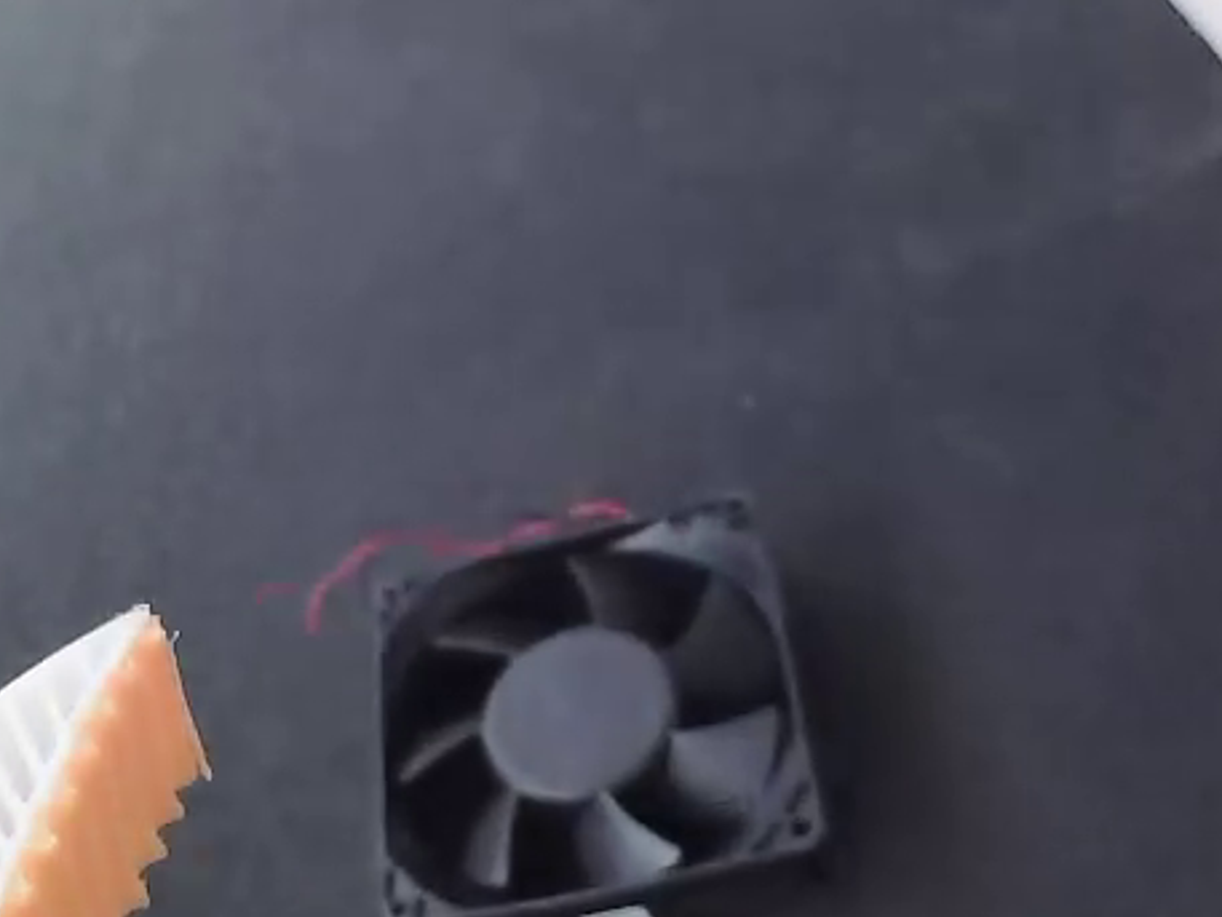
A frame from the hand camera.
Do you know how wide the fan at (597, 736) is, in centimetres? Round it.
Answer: The fan at (597, 736): about 9 cm.
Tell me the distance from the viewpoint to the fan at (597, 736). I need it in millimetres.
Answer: Its depth is about 302 mm.
